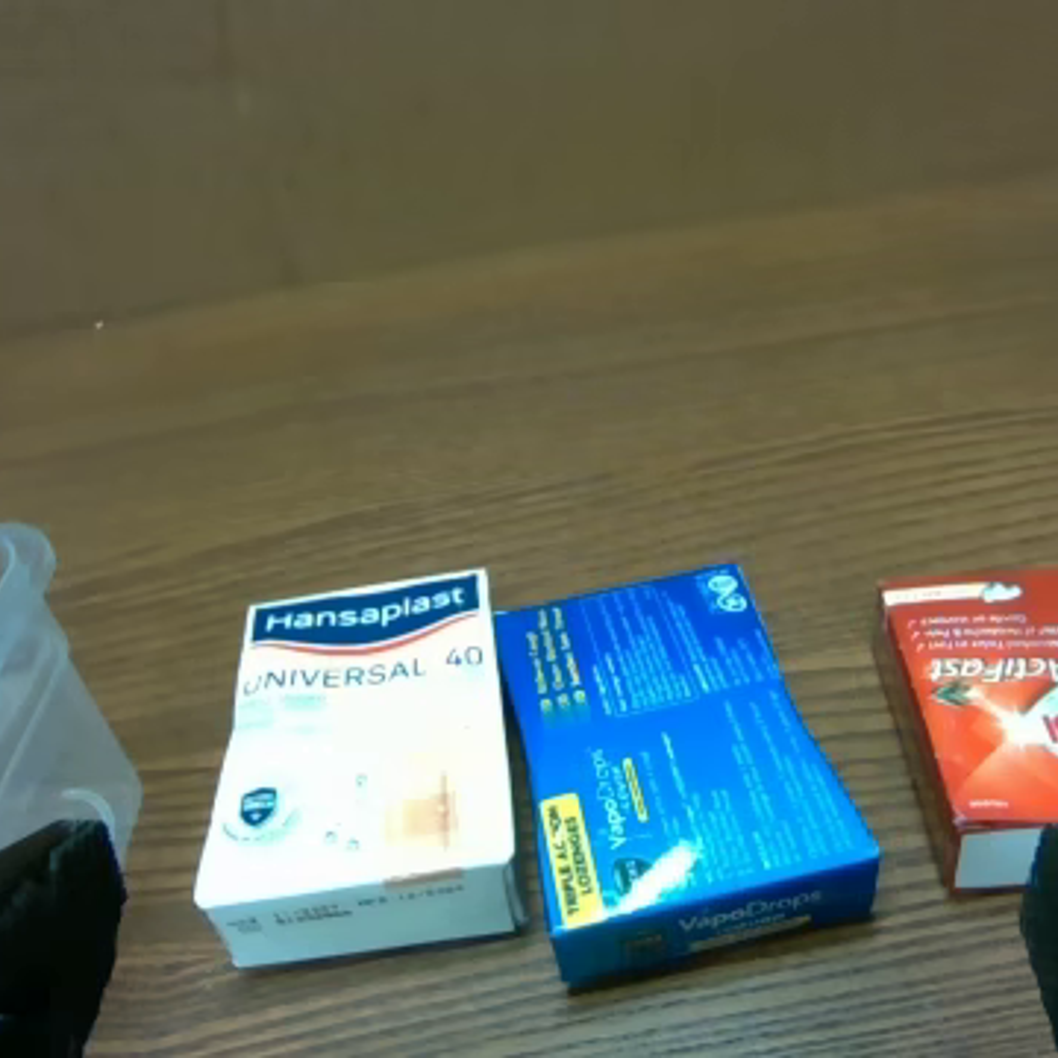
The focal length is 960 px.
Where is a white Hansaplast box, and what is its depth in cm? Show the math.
Position in the image: (362, 827)
Opposite edges: (220, 785), (504, 752)
Span in the image = √((504 − 220)² + (785 − 752)²) = 286 px
Real span ≈ 7.7 cm
Distance = focal length × real span ÷ span in the image = 960 × 7.7 ÷ 286 = 25.8 cm
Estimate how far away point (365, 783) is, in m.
0.255
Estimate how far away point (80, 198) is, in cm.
55.4
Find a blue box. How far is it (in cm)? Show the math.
Position in the image: (700, 833)
Opposite edges: (535, 800), (813, 738)
Span in the image = √((813 − 535)² + (800 − 738)²) = 285 px
Real span ≈ 7.5 cm
Distance = focal length × real span ÷ span in the image = 960 × 7.5 ÷ 285 = 25.3 cm
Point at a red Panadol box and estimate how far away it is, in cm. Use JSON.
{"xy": [1047, 715], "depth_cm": 24.9}
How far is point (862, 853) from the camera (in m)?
0.223
